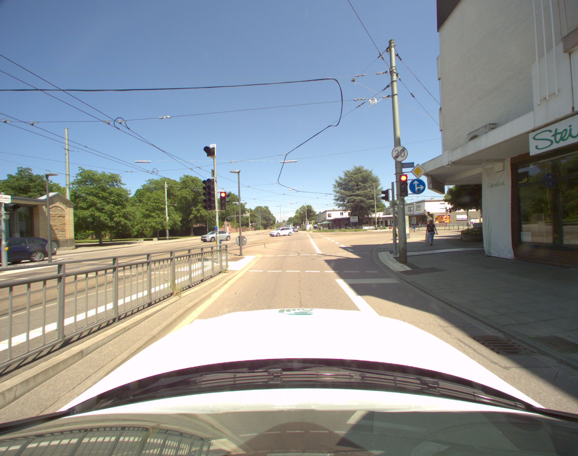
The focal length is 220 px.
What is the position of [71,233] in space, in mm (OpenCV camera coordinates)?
(-21892, 671, 21342)

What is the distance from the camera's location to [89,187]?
82.7 feet

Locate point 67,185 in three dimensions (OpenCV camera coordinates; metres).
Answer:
(-23.21, -4.21, 22.21)

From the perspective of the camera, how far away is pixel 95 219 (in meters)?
24.3

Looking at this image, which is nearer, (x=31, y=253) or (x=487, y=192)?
(x=487, y=192)

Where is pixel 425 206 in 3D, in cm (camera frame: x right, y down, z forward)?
(3361, -511, 5482)

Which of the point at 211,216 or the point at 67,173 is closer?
the point at 67,173

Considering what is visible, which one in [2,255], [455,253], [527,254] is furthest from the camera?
[2,255]

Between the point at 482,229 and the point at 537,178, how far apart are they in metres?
2.13

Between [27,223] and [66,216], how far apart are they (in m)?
3.73

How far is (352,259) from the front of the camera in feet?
32.0

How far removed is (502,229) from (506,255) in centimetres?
87

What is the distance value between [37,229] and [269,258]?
2242cm

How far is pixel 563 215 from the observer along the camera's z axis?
6.82 meters

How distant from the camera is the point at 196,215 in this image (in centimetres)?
5024

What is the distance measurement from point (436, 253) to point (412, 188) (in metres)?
3.64

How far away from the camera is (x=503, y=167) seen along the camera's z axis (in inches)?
283

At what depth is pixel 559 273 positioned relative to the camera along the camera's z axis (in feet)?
17.0

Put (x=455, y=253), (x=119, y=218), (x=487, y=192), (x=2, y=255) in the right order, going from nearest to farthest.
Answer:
(x=487, y=192) < (x=455, y=253) < (x=2, y=255) < (x=119, y=218)

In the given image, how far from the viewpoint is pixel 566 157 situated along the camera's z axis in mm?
7109

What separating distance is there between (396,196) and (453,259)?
3.03 m

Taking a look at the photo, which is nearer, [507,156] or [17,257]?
[507,156]

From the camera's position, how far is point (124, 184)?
29.0 meters
